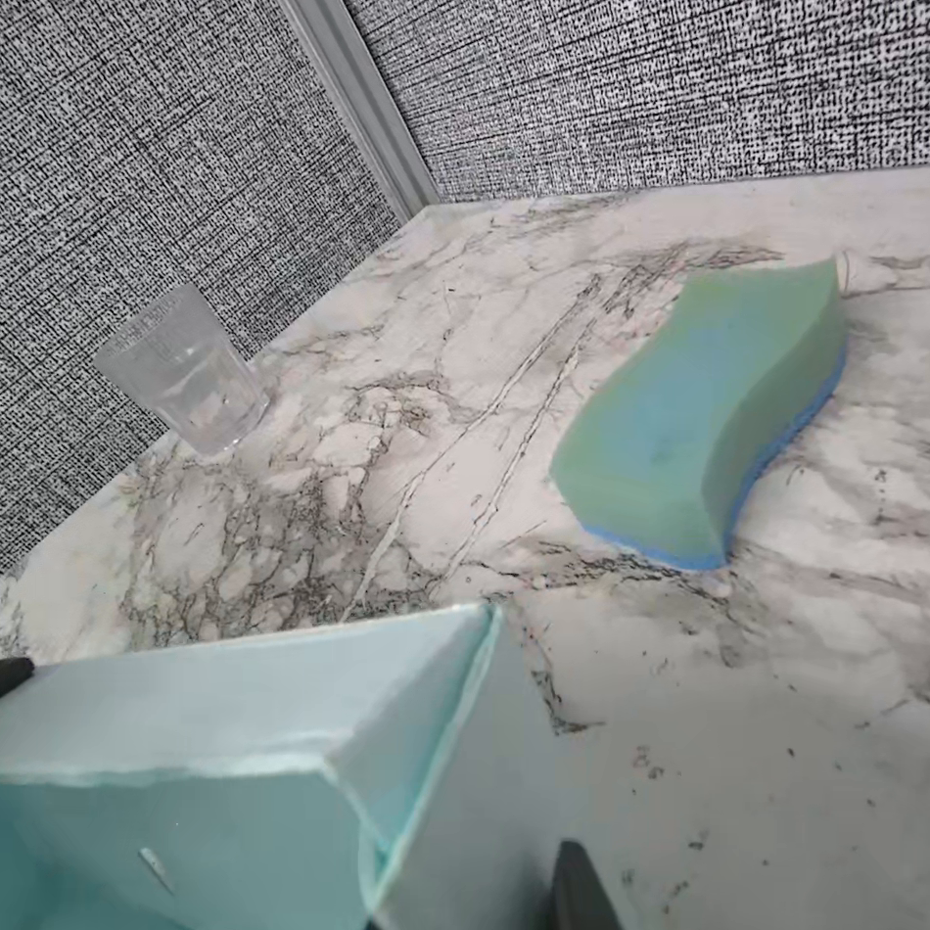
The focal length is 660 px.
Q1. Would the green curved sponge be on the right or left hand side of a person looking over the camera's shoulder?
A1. Right

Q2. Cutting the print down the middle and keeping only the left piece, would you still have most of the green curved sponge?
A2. No

